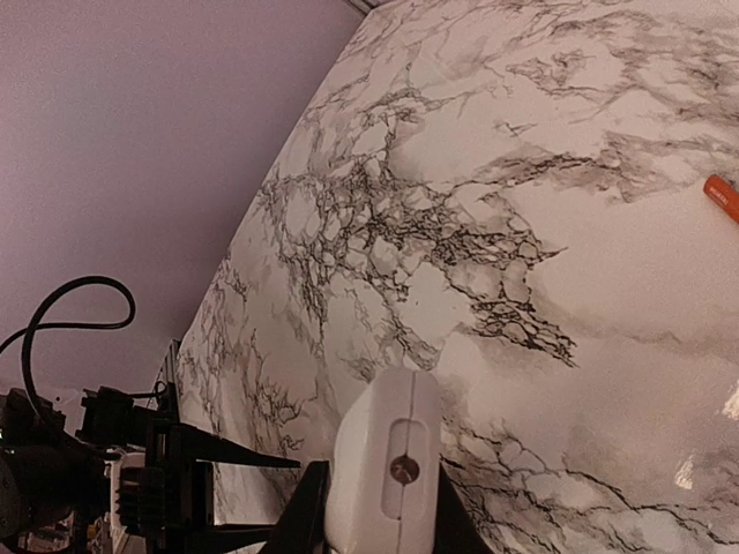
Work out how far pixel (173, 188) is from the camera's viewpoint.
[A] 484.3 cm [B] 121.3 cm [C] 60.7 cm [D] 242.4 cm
C
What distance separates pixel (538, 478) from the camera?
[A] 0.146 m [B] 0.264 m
A
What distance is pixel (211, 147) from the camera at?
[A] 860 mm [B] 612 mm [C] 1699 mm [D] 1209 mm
B
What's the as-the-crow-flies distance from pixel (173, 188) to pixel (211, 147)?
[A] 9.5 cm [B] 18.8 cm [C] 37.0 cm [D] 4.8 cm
A
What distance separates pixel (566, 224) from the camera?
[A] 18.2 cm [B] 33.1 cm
A
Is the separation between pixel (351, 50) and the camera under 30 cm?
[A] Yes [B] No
B
